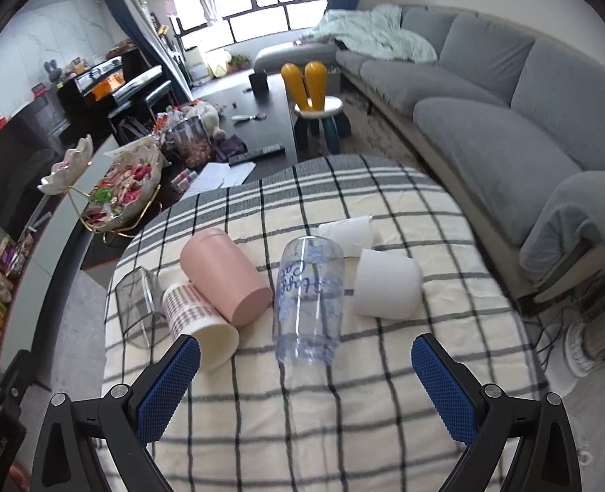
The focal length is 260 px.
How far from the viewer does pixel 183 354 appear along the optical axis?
88 mm

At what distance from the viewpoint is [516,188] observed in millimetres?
453

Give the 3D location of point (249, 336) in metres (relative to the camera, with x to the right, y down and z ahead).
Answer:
(-0.061, 0.101, 0.272)

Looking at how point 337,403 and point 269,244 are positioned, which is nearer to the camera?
point 337,403

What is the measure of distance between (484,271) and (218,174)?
62.3 centimetres

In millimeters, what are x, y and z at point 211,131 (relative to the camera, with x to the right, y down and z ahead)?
(-307, -393, 772)

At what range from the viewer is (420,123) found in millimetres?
836

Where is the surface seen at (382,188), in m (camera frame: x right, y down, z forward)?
(0.123, -0.089, 0.376)

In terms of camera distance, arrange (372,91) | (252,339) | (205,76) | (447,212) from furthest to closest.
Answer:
(205,76) > (372,91) > (447,212) > (252,339)

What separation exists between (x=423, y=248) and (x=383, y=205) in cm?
8.9

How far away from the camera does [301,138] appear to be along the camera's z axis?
4.340 ft

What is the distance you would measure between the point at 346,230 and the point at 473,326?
0.611 feet

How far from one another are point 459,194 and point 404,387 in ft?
2.463

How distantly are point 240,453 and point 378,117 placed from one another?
5.926 ft

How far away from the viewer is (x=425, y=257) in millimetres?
294

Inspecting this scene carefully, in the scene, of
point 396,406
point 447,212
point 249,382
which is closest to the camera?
point 396,406

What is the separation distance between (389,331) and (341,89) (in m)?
2.197

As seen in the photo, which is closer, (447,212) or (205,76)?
(447,212)

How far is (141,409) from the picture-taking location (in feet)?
0.180

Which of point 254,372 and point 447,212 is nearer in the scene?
point 254,372

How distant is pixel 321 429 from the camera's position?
0.198 metres

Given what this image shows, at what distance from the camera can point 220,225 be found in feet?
1.267

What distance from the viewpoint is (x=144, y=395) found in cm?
6.0
